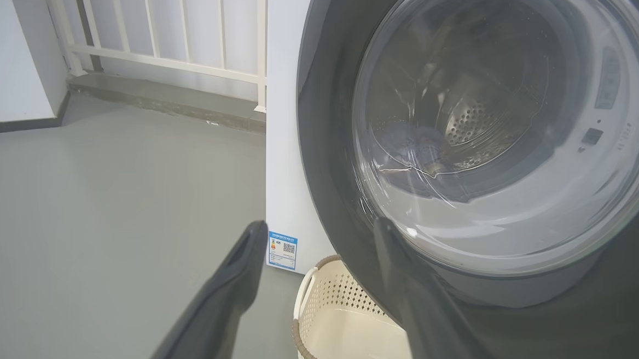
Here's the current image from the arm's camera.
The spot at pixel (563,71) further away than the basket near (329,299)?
no

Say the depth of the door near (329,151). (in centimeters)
It's about 41.4 centimeters away.

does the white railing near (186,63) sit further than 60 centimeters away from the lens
yes

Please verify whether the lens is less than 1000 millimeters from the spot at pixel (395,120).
yes

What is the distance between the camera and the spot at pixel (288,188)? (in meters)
About 0.510 meters.

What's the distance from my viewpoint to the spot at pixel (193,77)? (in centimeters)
Close to 118.3 centimeters.

